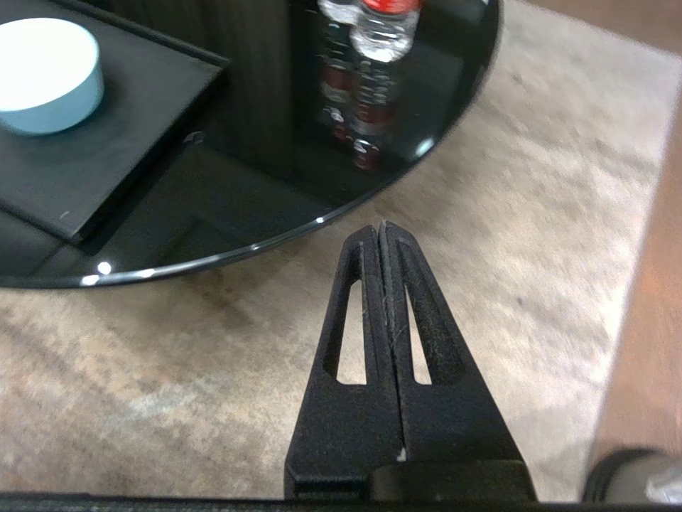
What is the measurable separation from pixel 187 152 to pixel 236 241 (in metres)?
0.115

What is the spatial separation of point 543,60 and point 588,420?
0.919m

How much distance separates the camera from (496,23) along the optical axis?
568 mm

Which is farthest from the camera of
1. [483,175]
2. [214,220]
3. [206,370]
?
[483,175]

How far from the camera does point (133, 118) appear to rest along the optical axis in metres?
0.448

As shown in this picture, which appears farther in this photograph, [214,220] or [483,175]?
[483,175]

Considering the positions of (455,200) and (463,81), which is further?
(455,200)

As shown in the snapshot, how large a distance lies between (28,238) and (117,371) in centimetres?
44.1

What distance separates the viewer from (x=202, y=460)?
69.8 cm

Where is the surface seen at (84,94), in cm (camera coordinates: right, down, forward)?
(-24.3, -15.2, 42.9)

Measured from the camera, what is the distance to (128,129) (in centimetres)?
44.1

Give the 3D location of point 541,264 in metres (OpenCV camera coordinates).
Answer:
(0.404, 0.019, 0.918)

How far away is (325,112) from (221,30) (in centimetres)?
17.5

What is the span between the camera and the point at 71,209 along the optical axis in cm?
39.4

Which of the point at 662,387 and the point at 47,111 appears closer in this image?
the point at 47,111

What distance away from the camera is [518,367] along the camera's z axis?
2.682ft

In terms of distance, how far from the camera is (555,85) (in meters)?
1.160

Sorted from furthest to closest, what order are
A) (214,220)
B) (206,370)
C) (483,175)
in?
(483,175)
(206,370)
(214,220)

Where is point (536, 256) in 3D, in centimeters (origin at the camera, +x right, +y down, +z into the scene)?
(39.7, 0.2, 92.6)

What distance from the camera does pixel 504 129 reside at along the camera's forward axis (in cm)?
108.2

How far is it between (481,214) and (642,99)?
0.594 meters

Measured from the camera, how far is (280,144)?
45.3 centimetres

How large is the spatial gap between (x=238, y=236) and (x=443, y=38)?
358mm
